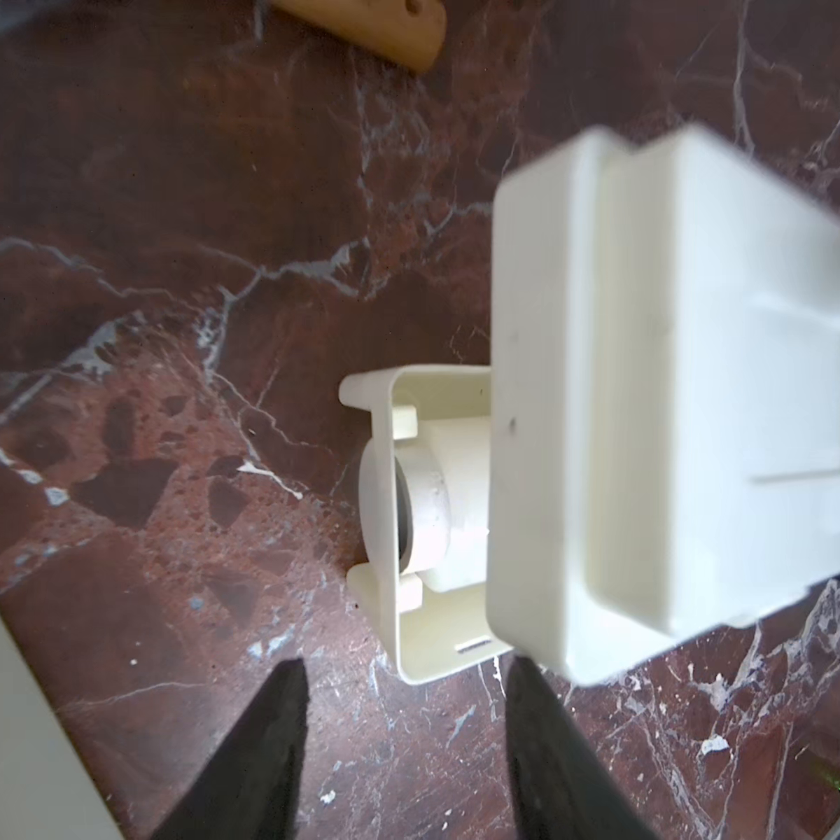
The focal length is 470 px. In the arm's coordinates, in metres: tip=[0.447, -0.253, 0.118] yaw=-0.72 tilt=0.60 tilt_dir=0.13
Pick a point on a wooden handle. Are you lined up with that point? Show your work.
Wooden handle: at (395, 27)
Where the gripper would land if it went straight down: (298, 543)
Offset right in the image ≈ 0.032 m
Offset up in the image ≈ 0.182 m
Image right, in the arm's axes = (cos(yaw), sin(yaw)) = (cos(-0.72), sin(-0.72)) = (0.752, -0.659)
Image up, in the arm's axes = (-sin(yaw), cos(yaw)) = (0.659, 0.752)
Move = offset right · image right + offset up · image up = 0.032 · (0.752, -0.659) + 0.182 · (0.659, 0.752) = (0.144, 0.116) m
New position = tip + move = (0.447, -0.253) + (0.144, 0.116) = (0.591, -0.137) m
Distance to move = √(0.144² + 0.116²) = 0.185 m
Lined up (within 0.02 m)? 0.185 ≥ 0.02, so no
